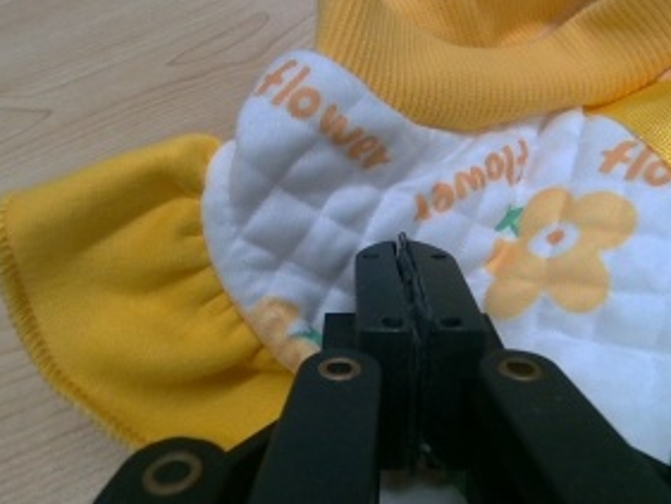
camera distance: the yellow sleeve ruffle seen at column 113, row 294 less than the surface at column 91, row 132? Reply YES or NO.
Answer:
YES
